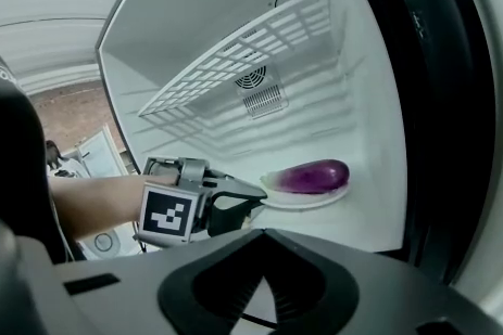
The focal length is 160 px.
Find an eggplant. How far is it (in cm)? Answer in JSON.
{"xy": [323, 176], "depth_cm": 23.9}
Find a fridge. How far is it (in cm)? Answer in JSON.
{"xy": [260, 4], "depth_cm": 26.6}
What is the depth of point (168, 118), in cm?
33.8
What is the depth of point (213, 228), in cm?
20.9
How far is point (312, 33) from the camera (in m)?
0.207
